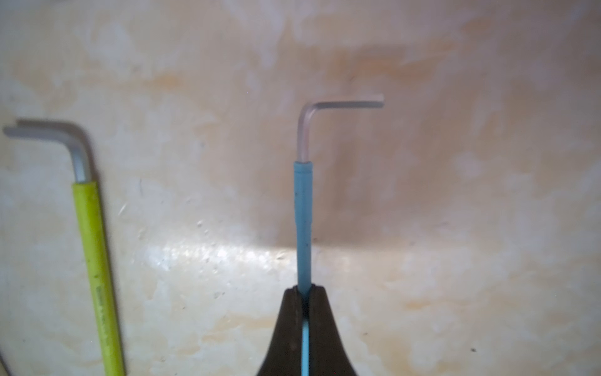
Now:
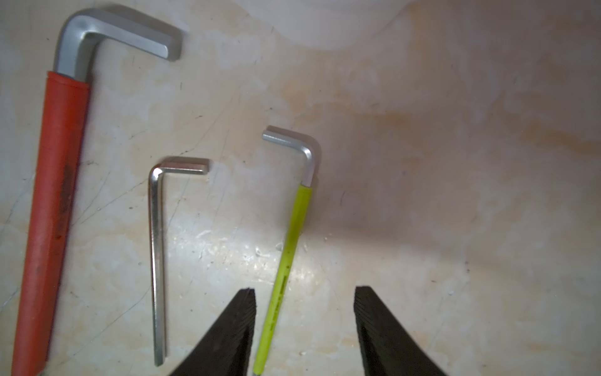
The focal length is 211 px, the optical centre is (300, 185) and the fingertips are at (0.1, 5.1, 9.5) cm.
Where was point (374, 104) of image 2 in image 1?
[135, 67]
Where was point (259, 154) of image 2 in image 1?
[23, 154]
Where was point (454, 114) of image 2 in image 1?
[238, 60]
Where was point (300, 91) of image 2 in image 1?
[39, 68]
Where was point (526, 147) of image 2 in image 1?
[337, 85]
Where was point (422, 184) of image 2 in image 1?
[228, 153]
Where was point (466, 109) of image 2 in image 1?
[250, 51]
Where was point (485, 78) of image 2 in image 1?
[262, 7]
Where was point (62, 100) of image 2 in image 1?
out of view
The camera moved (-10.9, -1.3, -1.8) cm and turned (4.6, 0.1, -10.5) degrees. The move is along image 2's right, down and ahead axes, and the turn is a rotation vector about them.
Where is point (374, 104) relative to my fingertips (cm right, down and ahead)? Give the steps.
Match in image 1: (135, 67)
Lens distortion: small
Corrected for the turn = (135, 67) rotated by (-4.6, -0.1, 10.5) degrees = (164, 62)
Shift in x = 164 - 374 = -210 px
Pixels from centre = 164 - 300 = -136 px
Depth = (focal length × move right - pixels from centre × move ahead) / shift = (211 × (-10.9) - (-136) × (-1.8)) / (-210) = (-2299.9 - 244.8) / (-210) = -2544.7 / (-210) = 12.1 cm
Right of the camera ≈ 4.2 cm
Down from the camera ≈ -4.4 cm
From the fingertips = (right, down, depth) - fingertips = (4.2, -4.4, 12.1) - (0.1, 5.1, 9.5) = (4.1, -9.5, 2.6) cm
Would closing now pinch that exact spot? no
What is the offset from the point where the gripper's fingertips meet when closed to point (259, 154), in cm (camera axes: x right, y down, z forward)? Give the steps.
Match in image 1: (23, 154)
Lens distortion: small
Corrected for the turn = (23, 154) rotated by (-4.6, -0.1, 10.5) degrees = (36, 122)
Shift in x = 36 - 259 = -223 px
Pixels from centre = 36 - 300 = -264 px
Depth = (focal length × move right - pixels from centre × move ahead) / shift = (211 × (-10.9) - (-264) × (-1.8)) / (-223) = (-2299.9 - 475.2) / (-223) = -2775.1 / (-223) = 12.4 cm
Right of the camera = (x - centre x) × depth / focal length = (259 - 300) × 12.4 / 211 = -2.4 cm
Down from the camera = (y - centre y) × depth / focal length = (154 - 185) × 12.4 / 211 = -1.8 cm
From the fingertips = (right, down, depth) - fingertips = (-2.4, -1.8, 12.4) - (0.1, 5.1, 9.5) = (-2.5, -6.9, 2.9) cm
Would closing now pinch that exact spot? no
